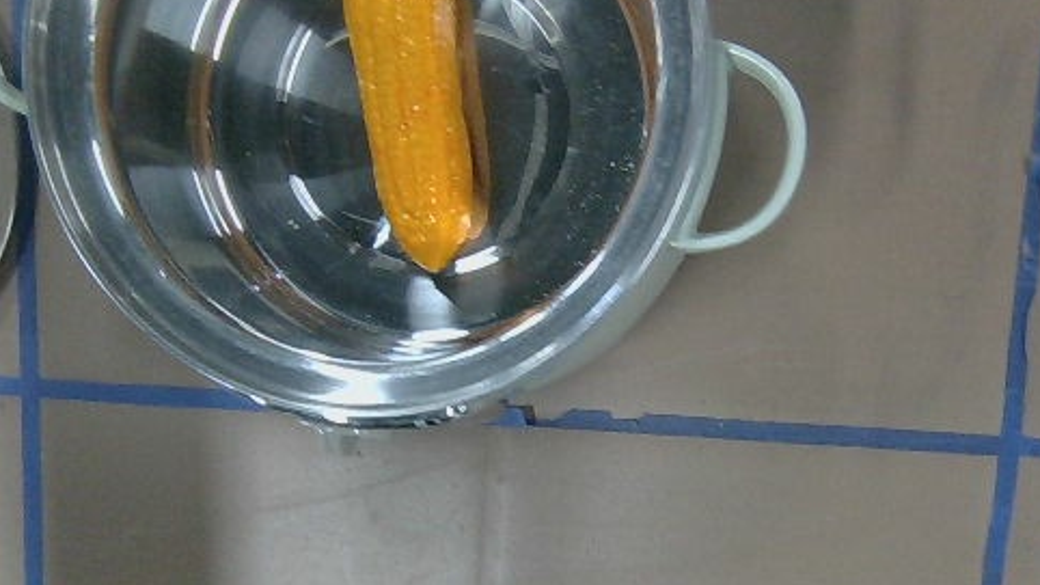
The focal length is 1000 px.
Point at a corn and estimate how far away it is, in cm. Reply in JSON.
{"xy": [406, 11], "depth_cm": 37.7}
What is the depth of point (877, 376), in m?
0.47
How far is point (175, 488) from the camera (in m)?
0.51
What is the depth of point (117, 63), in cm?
36.5
